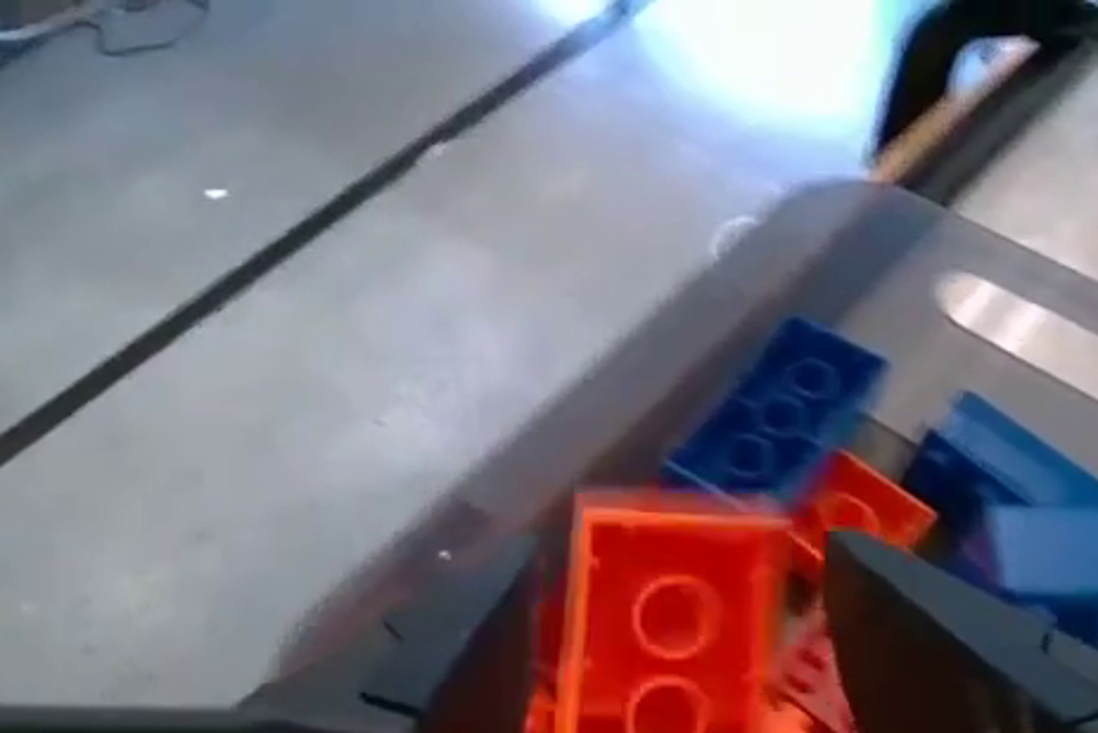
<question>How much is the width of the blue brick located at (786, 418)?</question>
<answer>Somewhere near 31 millimetres.</answer>
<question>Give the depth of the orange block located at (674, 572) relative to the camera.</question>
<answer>It's 98 millimetres away.</answer>
